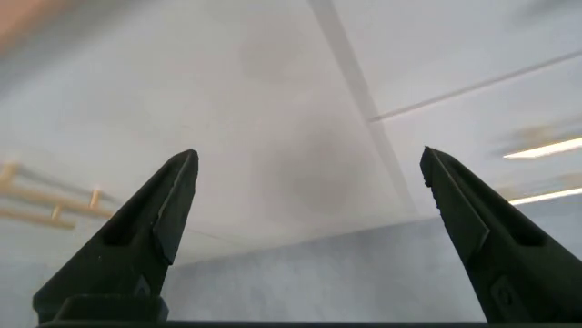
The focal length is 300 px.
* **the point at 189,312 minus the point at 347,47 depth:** 713 mm
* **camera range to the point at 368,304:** 699 mm
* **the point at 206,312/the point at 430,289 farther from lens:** the point at 206,312
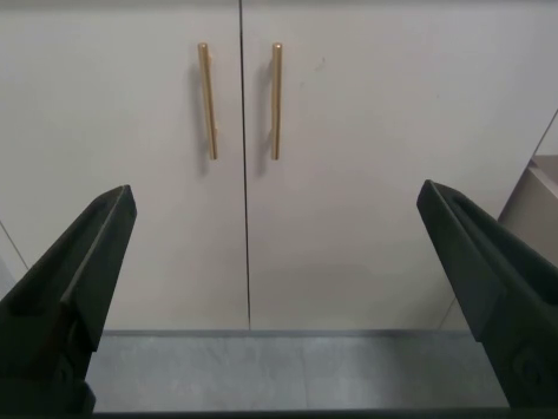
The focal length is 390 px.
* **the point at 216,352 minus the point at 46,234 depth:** 266 mm
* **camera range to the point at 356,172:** 529 mm
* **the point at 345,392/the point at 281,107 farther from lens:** the point at 345,392
